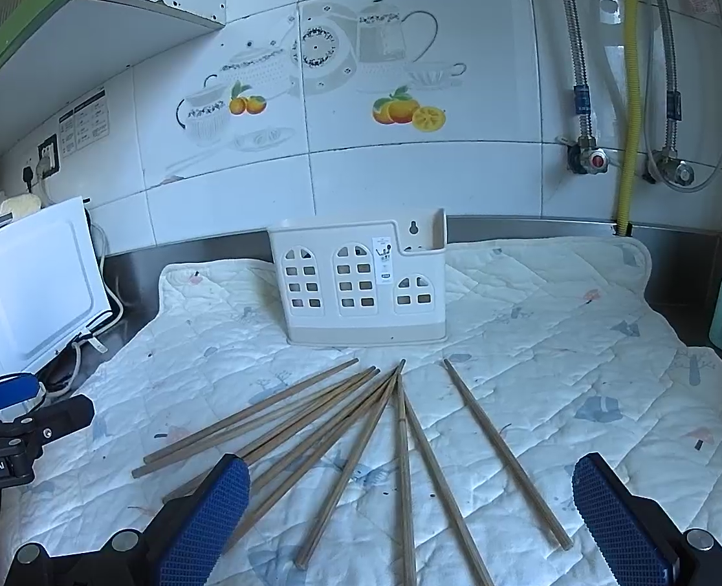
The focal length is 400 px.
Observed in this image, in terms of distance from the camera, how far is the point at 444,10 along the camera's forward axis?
0.445 meters

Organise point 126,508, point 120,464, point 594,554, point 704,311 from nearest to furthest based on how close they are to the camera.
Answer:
point 594,554
point 126,508
point 120,464
point 704,311

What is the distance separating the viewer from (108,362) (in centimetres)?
49.6

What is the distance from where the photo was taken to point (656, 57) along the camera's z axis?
362 mm

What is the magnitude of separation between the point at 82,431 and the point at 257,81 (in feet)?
1.725

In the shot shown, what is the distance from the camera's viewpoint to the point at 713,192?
422 millimetres

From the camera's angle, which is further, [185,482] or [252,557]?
[185,482]

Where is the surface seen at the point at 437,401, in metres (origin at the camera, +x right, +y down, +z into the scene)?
(0.067, 0.095, 0.337)

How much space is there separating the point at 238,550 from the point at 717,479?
34.9 centimetres

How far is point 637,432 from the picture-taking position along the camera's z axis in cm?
24.9

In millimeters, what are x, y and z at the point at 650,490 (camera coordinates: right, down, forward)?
(198, 131, 196)

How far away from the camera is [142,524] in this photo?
0.230 metres

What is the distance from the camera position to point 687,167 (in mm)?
365

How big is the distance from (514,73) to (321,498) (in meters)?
0.545

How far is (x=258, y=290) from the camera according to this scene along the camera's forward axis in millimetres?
617

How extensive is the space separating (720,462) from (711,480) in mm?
25

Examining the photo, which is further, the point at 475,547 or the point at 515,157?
the point at 515,157

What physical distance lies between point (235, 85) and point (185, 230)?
0.868 ft

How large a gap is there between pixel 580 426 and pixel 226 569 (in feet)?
0.938

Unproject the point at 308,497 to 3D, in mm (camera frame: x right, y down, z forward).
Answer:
(-40, 141, 252)

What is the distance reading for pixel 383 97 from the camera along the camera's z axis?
0.513m

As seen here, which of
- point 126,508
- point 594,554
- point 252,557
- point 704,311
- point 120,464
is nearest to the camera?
point 594,554

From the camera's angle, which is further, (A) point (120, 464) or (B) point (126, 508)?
(A) point (120, 464)
